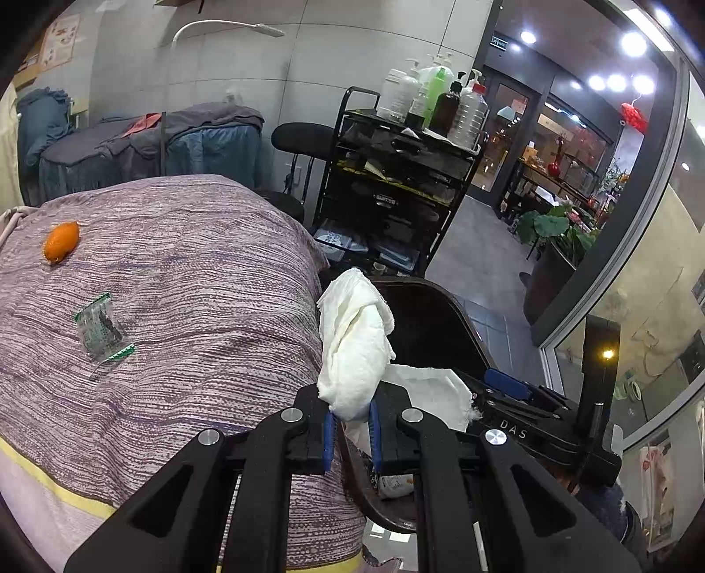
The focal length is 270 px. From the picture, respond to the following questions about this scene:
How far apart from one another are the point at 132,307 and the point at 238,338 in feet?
0.43

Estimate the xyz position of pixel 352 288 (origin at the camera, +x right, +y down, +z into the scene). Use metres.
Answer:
(-0.001, -0.003, 0.117)

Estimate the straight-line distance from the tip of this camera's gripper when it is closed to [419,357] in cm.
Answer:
32.6

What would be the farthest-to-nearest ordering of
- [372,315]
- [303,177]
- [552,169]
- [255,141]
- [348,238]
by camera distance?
[552,169]
[303,177]
[255,141]
[348,238]
[372,315]

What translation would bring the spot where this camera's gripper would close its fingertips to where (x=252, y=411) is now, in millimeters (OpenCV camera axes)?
(-62, 36, 17)

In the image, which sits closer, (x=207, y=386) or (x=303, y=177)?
(x=207, y=386)

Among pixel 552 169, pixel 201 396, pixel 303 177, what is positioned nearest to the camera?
pixel 201 396

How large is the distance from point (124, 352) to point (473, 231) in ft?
9.69

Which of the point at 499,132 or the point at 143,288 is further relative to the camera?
the point at 499,132

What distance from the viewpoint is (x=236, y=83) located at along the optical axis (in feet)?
3.00

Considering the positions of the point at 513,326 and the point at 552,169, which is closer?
the point at 513,326

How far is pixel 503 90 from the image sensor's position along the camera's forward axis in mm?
2631

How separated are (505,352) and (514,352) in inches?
3.37

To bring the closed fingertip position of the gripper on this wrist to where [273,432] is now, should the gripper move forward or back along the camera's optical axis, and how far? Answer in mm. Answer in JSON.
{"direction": "back", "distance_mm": 62}

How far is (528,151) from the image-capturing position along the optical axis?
9.507 ft

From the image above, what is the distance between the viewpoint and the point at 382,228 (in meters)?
0.72

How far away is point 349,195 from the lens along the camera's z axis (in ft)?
2.25

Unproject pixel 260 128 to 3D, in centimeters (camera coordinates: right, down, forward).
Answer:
(-39.2, -70.1, 93.2)

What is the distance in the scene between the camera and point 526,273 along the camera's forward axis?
89.83 inches

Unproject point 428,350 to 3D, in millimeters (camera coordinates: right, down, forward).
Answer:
(118, 86, 413)

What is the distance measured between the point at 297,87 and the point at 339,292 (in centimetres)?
120.8

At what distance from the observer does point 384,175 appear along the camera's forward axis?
0.61 metres

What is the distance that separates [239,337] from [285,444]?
0.13 m

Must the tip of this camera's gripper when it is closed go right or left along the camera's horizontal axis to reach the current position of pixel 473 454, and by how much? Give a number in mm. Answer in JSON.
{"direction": "right", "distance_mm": 36}

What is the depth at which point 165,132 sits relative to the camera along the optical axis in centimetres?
53.4

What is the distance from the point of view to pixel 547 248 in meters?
1.52

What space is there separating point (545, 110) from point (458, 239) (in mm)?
2871
